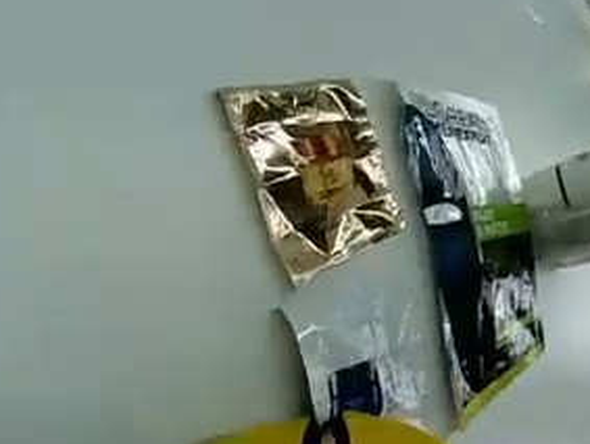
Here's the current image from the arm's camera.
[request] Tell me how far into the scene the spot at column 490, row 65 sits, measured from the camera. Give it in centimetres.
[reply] 27.6 centimetres
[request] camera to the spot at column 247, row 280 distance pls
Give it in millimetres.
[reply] 121 millimetres
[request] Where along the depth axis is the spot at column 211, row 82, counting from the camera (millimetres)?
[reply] 127 millimetres
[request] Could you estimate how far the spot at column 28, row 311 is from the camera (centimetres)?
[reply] 8.3 centimetres
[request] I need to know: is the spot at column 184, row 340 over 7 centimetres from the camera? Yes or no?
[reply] Yes
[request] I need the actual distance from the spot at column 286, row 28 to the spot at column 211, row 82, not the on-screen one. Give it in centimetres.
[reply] 4.5 centimetres
